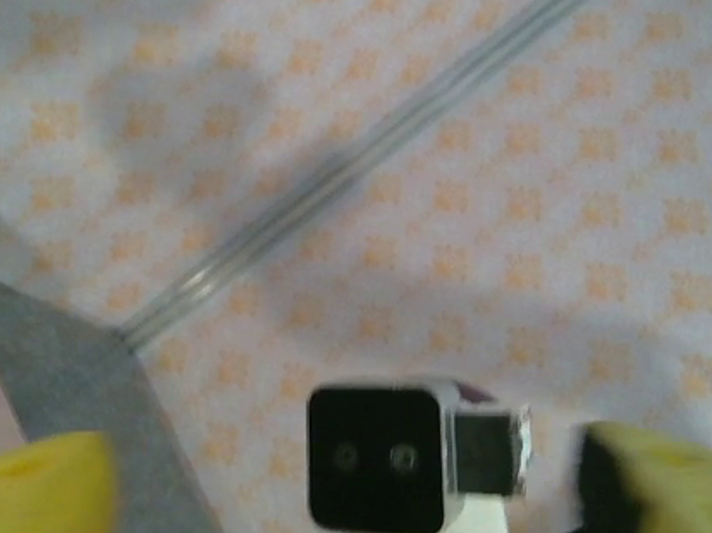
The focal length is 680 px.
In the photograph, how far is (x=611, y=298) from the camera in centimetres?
79.2

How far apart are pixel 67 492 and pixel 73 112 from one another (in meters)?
0.638

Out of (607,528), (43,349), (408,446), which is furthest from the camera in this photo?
(43,349)

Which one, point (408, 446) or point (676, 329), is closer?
point (408, 446)

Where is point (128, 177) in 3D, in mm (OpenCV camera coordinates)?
(-256, -100, 749)

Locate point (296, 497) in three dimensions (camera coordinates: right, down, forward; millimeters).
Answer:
(-70, 271, 818)

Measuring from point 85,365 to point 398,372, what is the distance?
0.361m

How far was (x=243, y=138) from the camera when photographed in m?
0.805

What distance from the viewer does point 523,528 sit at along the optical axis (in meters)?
0.736

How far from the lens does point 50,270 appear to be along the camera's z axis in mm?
781

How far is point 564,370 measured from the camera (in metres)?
0.780

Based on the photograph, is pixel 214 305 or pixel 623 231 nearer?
pixel 623 231

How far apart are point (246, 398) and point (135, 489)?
0.742 feet

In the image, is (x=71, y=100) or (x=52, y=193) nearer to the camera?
(x=71, y=100)

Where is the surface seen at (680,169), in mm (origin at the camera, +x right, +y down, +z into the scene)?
(393, -118, 818)

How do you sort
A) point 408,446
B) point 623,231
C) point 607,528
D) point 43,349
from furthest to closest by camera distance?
1. point 623,231
2. point 43,349
3. point 408,446
4. point 607,528

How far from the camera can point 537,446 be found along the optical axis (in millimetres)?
760

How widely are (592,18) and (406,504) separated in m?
0.895

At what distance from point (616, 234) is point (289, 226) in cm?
42.1

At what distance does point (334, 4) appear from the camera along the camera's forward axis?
0.731 m

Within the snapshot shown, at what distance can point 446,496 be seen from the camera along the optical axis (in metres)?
0.192

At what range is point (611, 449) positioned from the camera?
0.281ft

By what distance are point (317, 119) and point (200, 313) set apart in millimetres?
317
